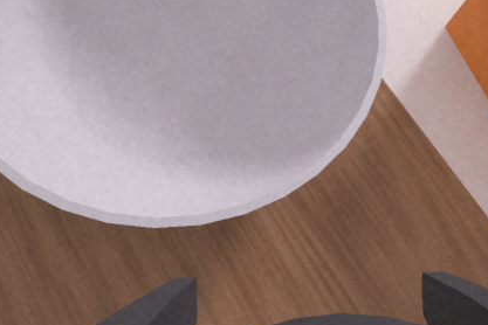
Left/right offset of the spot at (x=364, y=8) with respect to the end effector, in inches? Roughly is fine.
1 in right.
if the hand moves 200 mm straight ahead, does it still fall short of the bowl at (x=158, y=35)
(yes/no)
No.
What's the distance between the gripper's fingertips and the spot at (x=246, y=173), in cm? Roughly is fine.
Roughly 7 cm.
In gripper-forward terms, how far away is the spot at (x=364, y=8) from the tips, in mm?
Roughly 67 mm.
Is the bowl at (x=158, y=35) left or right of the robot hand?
Left.
